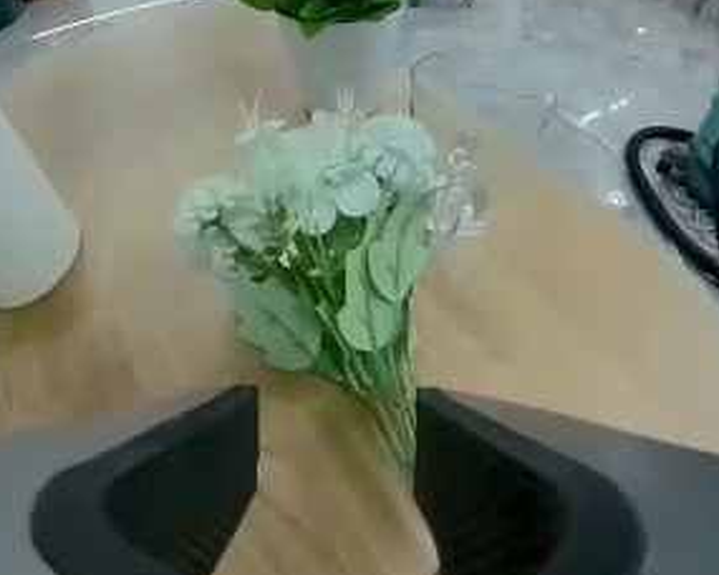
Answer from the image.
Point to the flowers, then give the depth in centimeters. [324, 220], 15.7 centimeters
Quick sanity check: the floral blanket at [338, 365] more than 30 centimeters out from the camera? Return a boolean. I can't see the floral blanket here.
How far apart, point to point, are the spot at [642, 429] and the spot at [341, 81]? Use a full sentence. In the real scene, the spot at [642, 429] and the spot at [341, 81] are separated by 30.9 centimeters, point to point.
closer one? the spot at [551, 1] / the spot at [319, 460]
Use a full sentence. Of the spot at [551, 1] and the spot at [319, 460], the one in front from the camera's view is the spot at [319, 460].
